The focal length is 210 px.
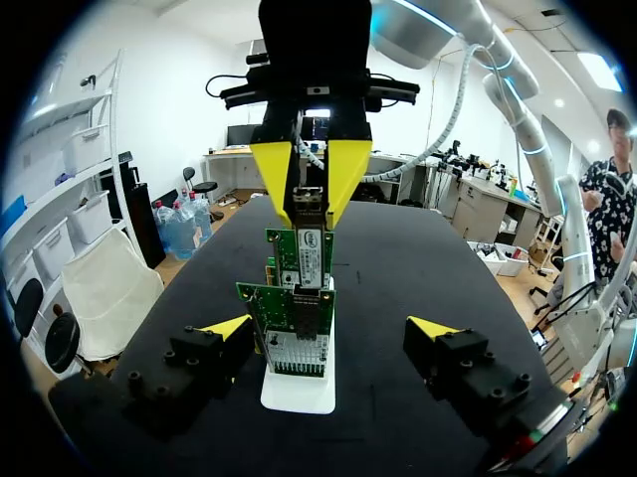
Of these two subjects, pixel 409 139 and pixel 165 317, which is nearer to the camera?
pixel 165 317

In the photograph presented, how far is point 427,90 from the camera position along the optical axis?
2.106 m

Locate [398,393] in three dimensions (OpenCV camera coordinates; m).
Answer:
(0.082, 0.174, 0.187)

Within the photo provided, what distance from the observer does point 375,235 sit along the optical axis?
0.516 meters

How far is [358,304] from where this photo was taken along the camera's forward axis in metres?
0.314

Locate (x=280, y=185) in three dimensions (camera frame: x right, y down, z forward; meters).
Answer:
(-0.021, -0.025, 0.086)

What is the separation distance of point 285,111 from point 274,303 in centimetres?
12.2

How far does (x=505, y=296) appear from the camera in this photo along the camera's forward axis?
318 millimetres

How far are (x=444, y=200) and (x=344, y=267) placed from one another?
235.3 centimetres

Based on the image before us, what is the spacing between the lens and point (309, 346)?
0.492 ft

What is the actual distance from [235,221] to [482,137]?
3.400 meters

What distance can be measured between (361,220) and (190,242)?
5.332ft

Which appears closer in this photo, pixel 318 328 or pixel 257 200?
pixel 318 328

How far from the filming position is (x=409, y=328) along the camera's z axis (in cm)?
9.5

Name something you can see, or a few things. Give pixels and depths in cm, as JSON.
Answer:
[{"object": "optical module", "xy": [310, 202], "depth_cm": 9.1}]

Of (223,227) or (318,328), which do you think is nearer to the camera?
(318,328)

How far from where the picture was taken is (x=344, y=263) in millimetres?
404

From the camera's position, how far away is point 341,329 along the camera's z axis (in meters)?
0.271
